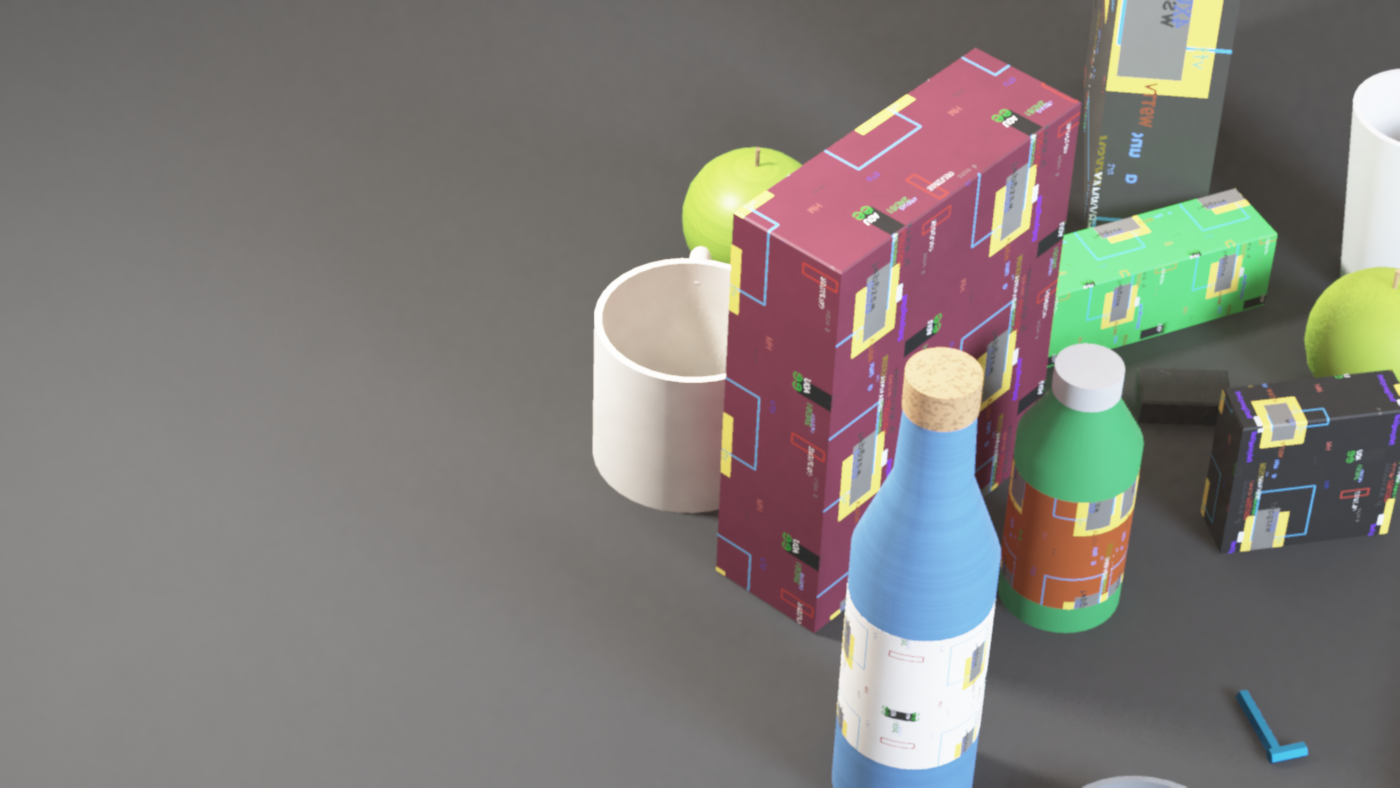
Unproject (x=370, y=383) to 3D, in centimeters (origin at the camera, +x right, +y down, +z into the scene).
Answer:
(-15.9, -0.5, 164.0)

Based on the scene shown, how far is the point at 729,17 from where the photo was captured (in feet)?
6.16

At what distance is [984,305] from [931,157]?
8.6 cm

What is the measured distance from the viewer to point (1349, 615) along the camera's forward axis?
1541 millimetres

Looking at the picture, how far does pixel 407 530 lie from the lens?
1564 mm

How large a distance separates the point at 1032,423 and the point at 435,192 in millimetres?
410

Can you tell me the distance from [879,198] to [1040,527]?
17.3cm

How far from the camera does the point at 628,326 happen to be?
1599 millimetres

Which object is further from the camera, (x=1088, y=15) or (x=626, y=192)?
(x=1088, y=15)

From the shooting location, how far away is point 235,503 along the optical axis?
5.163 feet

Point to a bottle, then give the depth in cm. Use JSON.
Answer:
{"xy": [1071, 496], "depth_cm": 147.3}

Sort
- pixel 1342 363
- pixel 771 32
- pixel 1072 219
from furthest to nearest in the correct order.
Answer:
pixel 771 32
pixel 1072 219
pixel 1342 363

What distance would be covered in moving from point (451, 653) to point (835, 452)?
19.7cm

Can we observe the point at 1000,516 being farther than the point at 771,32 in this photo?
No

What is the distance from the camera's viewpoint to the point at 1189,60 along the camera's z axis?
1.65 m

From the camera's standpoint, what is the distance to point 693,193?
1678mm

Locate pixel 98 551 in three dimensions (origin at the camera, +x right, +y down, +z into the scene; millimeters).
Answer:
(-273, 72, 1547)

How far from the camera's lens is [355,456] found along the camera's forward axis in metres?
1.60
